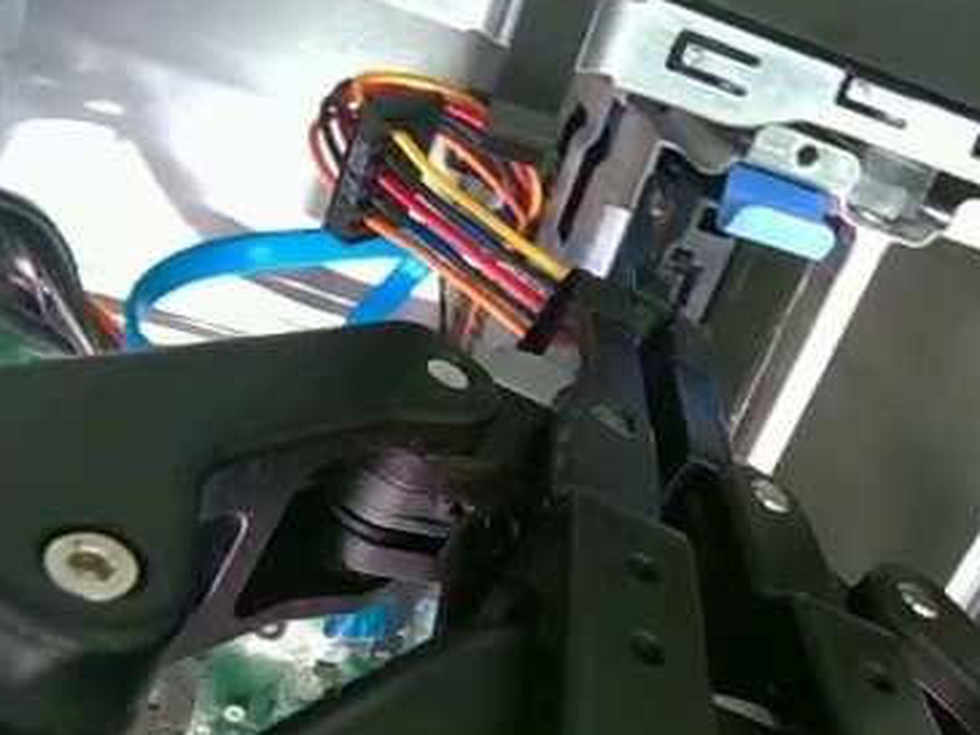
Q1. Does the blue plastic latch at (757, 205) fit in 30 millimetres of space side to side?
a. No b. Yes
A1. b.

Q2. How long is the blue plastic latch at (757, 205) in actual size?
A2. 17 millimetres

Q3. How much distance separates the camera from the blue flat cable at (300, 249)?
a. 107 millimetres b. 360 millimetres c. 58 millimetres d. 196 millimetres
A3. d.

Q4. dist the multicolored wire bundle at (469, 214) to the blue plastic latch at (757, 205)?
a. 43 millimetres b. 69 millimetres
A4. a.

